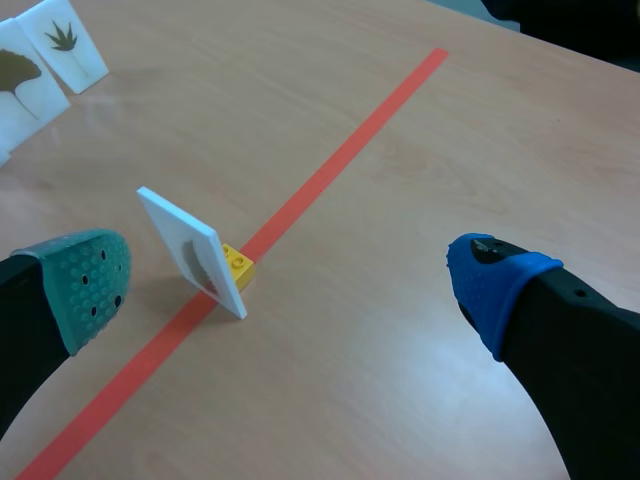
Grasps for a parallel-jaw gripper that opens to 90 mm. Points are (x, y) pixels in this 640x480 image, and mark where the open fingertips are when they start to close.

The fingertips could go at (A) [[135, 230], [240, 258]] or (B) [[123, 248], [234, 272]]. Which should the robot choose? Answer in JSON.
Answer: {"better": "A", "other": "slips"}

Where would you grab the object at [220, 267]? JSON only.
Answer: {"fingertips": [[168, 256], [210, 225]]}

